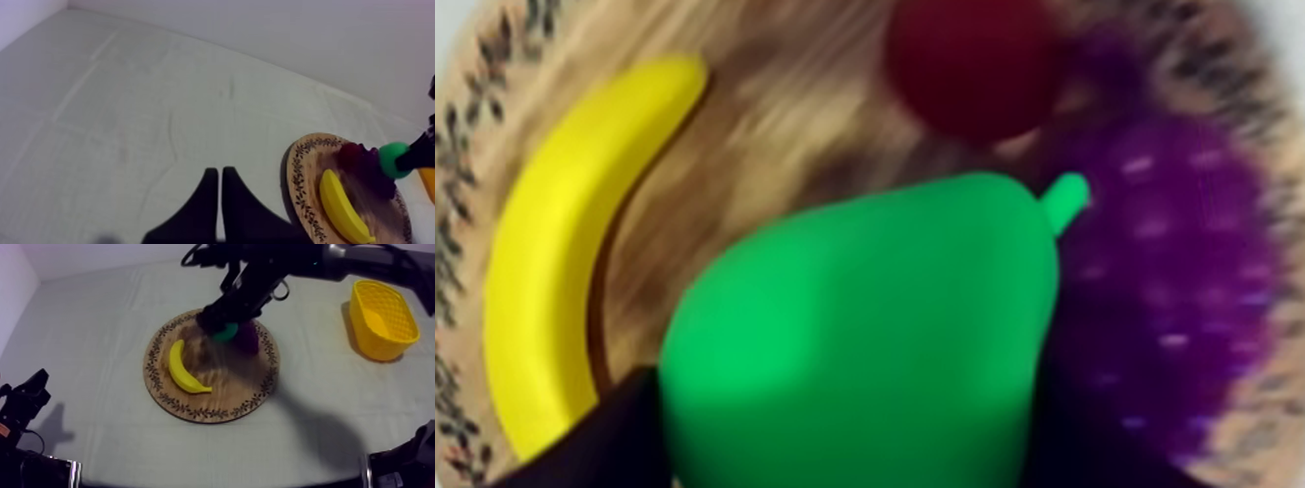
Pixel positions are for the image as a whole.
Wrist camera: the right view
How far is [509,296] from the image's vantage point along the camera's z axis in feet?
0.650

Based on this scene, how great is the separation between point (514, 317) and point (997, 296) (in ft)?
0.474

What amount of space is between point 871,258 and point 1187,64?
0.129m

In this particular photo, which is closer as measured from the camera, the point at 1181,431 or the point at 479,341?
the point at 1181,431

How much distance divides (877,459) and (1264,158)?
148 millimetres

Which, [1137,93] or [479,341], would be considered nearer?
[1137,93]

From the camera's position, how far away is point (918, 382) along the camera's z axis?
10.8 cm

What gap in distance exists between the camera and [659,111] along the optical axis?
0.672 ft

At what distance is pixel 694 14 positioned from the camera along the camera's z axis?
22.1 cm

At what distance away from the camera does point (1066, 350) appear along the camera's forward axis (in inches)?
6.60

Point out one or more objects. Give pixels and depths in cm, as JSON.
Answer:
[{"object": "pear", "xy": [860, 362], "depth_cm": 10.7}, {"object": "small red fruit", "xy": [975, 44], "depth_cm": 17.3}]

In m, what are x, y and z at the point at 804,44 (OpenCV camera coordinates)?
(-0.019, -0.058, 0.218)

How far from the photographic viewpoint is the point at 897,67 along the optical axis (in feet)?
0.614

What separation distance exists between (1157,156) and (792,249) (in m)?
0.086

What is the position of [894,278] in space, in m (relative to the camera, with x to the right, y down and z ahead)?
(0.004, 0.005, 0.114)

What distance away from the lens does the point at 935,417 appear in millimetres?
107

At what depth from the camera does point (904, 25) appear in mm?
180

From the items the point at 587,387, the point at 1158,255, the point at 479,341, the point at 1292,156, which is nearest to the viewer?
the point at 1158,255
